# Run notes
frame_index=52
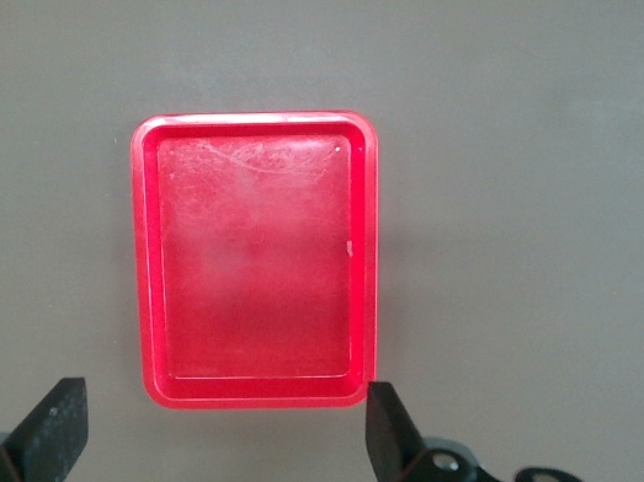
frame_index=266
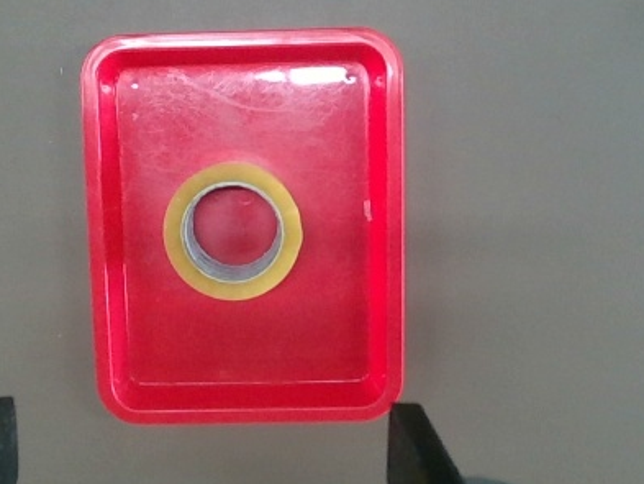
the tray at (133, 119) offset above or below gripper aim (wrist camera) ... 73 millimeters up
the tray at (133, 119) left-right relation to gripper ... left
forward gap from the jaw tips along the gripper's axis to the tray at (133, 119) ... 403 millimeters
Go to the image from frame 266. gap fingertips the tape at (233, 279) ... 360 millimeters
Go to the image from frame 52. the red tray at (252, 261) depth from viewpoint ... 553 millimeters
